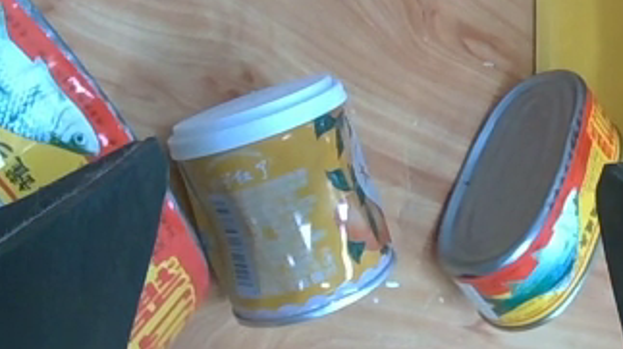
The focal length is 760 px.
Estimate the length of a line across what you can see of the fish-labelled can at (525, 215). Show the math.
Physical span ≈ 13.6 cm
Endpoints: (484, 318), (581, 81)
Apparent span = sqrt((581 - 484)^2 + (318 - 81)^2) = 256 px
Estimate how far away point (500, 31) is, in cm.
46.9
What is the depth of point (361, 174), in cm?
27.8
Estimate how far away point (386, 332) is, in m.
0.36
